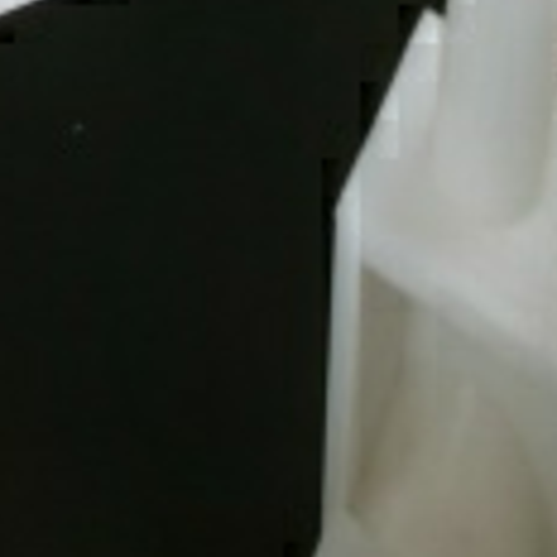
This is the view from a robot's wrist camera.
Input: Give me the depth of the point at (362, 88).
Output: Roughly 222 millimeters from the viewpoint.
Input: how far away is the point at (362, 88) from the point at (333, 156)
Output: Looks like 19 millimeters.
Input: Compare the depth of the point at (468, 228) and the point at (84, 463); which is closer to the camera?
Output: Pretty sure it's the point at (468, 228).
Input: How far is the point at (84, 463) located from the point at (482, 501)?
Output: It comes to 88 millimeters.
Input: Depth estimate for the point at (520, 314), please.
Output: It's roughly 97 millimeters from the lens.
